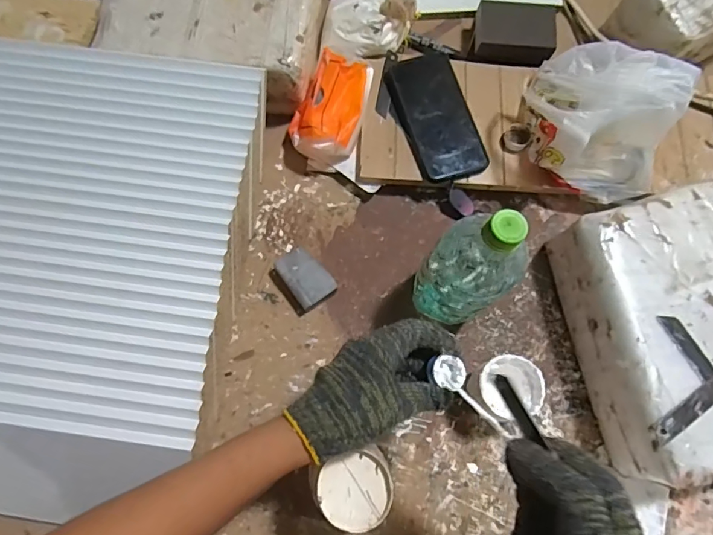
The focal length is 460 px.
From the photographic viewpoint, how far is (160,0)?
0.547m

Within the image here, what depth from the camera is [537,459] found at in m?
0.294

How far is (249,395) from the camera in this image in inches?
20.22

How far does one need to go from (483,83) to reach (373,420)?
18.56 inches

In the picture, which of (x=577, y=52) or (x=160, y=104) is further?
(x=577, y=52)

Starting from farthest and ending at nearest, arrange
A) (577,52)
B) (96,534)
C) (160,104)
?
(577,52) → (160,104) → (96,534)

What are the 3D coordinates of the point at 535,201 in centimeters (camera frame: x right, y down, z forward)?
(22.8, -8.4, 61.0)

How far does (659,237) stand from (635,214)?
3.2cm

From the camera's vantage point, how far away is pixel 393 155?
0.583 m

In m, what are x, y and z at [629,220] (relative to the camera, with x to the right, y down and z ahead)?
(0.282, -0.049, 0.503)

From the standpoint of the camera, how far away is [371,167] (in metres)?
0.578

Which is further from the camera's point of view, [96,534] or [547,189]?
[547,189]

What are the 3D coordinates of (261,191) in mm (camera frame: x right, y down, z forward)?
(-125, -99, 593)

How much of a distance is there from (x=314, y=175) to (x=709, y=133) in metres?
0.502

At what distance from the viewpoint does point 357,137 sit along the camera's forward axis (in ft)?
1.920

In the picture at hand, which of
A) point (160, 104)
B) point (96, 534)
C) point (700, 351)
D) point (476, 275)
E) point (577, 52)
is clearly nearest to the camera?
point (96, 534)

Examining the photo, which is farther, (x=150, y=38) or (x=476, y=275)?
(x=150, y=38)

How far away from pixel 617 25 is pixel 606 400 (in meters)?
0.494

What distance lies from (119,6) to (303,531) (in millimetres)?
636

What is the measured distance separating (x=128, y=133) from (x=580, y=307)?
1.780ft

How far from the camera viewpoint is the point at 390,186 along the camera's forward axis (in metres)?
0.597

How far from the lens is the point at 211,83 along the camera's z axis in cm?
51.9

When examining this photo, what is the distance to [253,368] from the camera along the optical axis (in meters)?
0.524
